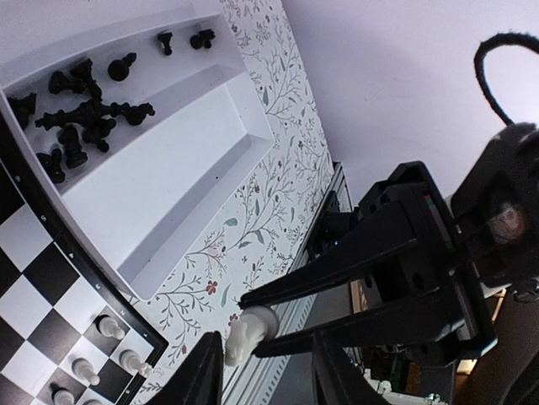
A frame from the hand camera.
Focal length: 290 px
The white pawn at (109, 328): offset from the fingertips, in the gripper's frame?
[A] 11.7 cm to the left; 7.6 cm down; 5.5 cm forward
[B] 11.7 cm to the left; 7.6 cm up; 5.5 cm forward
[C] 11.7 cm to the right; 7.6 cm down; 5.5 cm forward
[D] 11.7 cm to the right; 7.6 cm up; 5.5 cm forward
[A]
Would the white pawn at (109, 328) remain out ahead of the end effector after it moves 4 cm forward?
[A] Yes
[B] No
[A]
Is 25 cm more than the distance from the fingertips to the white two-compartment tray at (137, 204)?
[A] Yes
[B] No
[A]
